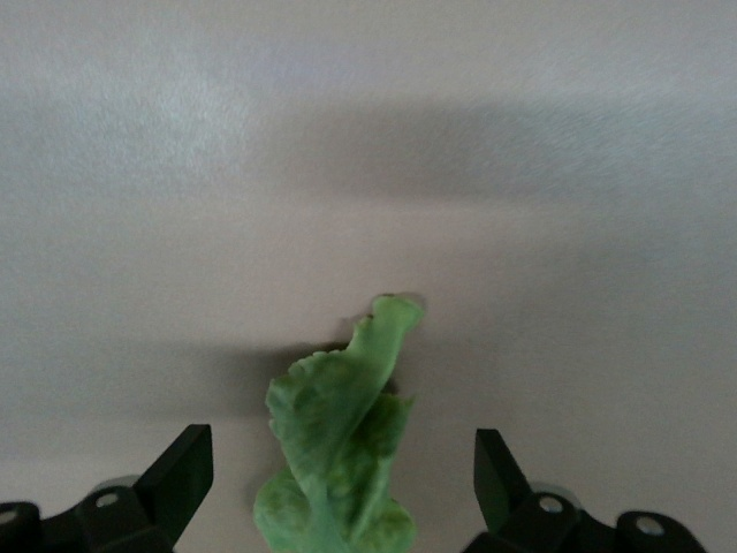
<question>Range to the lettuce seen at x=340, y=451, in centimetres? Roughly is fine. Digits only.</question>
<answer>16</answer>
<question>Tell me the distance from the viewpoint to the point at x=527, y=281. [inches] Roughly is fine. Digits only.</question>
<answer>7</answer>
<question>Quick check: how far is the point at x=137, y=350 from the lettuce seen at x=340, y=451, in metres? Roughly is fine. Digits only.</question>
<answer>0.09</answer>
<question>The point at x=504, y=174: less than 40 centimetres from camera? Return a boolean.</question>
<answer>true</answer>
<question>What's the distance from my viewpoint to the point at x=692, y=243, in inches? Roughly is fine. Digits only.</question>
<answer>7</answer>
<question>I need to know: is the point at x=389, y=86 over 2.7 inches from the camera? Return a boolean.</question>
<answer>true</answer>
